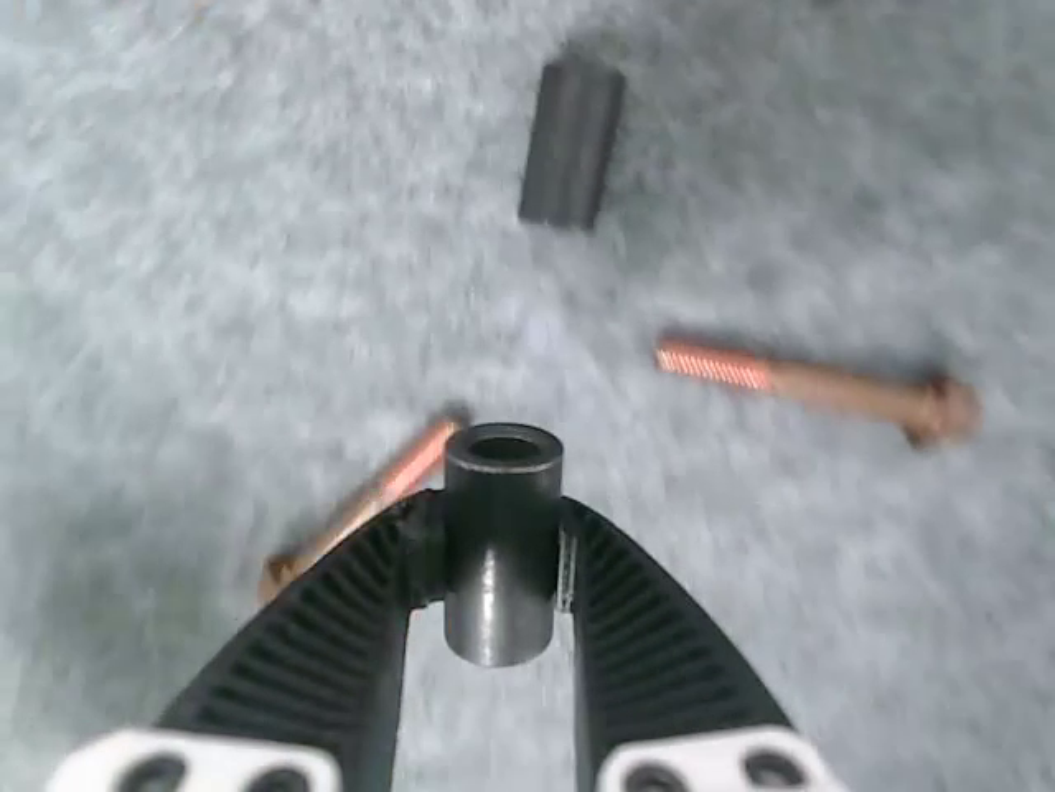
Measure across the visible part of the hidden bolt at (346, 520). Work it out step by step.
Actual span: about 7.6 cm
Endpoints: (257, 595), (465, 422)
Apparent span = sqrt((465 - 257)^2 + (595 - 422)^2) = 271 px
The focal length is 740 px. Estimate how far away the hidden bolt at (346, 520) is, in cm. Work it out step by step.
Depth = focal length * actual span / apparent span = 740 * 7.6 / 271 = 20.8 cm
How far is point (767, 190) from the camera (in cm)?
17.2
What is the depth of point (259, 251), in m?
0.184
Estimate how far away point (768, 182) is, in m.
0.172
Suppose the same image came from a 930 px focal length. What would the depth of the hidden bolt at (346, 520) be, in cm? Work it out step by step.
Depth = focal length * actual span / apparent span = 930 * 7.6 / 271 = 26.1 cm
